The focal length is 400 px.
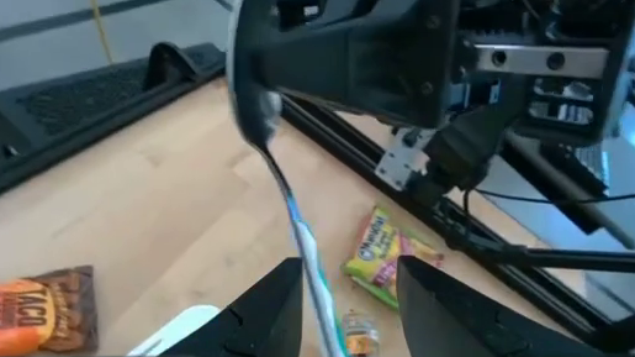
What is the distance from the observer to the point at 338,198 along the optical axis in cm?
56.9

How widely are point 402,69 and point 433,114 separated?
0.074 feet

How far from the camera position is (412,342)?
0.093m

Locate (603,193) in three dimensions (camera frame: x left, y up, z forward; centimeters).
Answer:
(-56.7, -3.0, 79.4)

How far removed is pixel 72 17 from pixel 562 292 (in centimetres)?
217.0

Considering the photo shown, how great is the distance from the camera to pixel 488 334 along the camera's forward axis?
0.206ft

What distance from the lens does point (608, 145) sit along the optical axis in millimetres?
1038

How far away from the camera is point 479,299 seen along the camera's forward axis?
0.077 meters

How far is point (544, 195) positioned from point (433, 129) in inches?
31.19

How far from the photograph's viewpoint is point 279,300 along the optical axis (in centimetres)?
7.6

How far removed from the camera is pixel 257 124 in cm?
13.6

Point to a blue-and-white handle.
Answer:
(313,283)

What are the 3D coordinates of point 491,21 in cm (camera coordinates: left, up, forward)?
(-7.2, 6.4, 16.9)

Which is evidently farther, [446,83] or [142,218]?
[142,218]

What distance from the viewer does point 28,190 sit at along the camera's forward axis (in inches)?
14.78

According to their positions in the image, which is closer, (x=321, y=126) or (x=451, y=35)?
(x=451, y=35)

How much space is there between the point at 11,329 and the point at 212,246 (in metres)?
0.188

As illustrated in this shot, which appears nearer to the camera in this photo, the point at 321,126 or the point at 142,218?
the point at 142,218

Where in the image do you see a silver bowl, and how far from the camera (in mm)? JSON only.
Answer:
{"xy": [252, 96], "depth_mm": 135}
